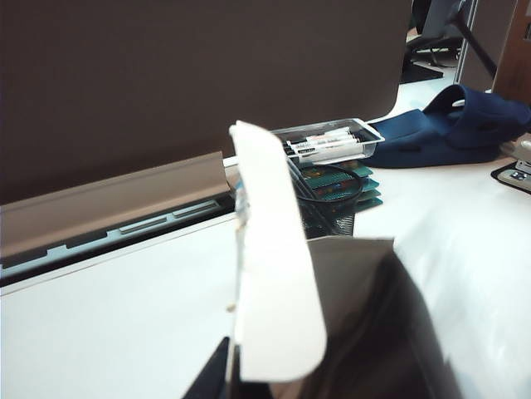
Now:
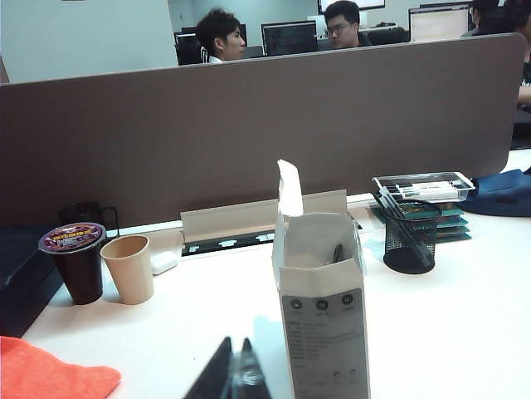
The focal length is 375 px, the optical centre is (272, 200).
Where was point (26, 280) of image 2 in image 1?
out of view
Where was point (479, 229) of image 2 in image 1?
[388, 190]
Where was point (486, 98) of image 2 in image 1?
[379, 21]
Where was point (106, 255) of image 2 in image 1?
out of view
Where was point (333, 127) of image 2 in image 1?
[194, 62]
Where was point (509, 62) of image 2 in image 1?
out of view
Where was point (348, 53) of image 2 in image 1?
out of view
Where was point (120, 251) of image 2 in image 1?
out of view
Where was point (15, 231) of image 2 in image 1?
out of view
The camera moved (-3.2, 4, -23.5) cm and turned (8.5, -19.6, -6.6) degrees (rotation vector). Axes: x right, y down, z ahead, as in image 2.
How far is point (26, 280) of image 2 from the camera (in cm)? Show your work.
Match in image 1: out of view, so can't triangulate
Depth by eye ≈ 58.4 cm
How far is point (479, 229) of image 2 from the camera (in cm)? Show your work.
Match in image 1: (388, 190)
Lens distortion: small
Corrected for the turn = (388, 190) rotated by (-8.5, 19.6, 6.6) degrees = (552, 275)
Parallax in x = 552 - 479 = 73 px
Pixels from centre = 552 - 272 = 280 px
Depth = (focal length · move right - pixels from centre · move ahead) / parallax = (375 · (-3.2) - 280 · (-23.5)) / 73 = (-1200 - (-6580)) / 73 = 5380 / 73 = 73.7 cm
